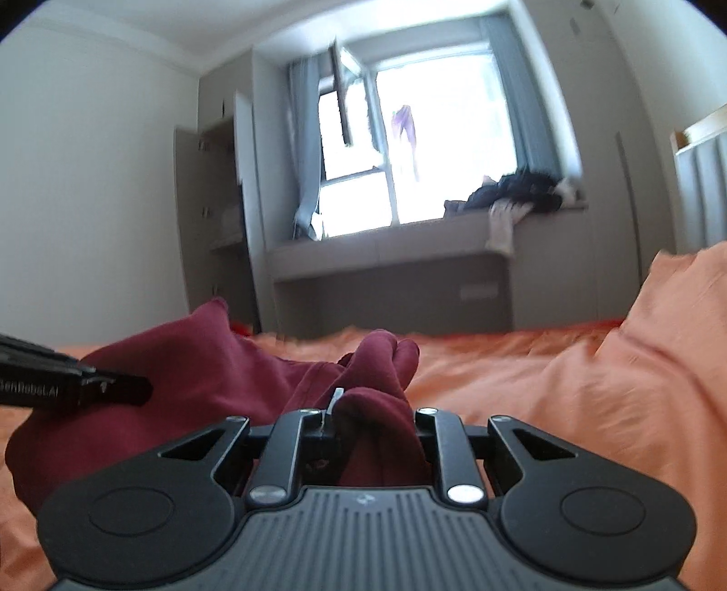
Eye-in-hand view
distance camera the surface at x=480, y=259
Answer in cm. About 207.8 cm.
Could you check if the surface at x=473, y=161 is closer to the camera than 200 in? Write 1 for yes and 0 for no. 1
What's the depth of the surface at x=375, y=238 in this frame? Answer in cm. About 176.7 cm.
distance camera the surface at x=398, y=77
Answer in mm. About 2193 mm.
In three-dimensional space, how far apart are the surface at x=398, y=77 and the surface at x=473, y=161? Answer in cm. About 95.6 cm.
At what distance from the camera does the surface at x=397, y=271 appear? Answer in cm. About 227.5 cm.
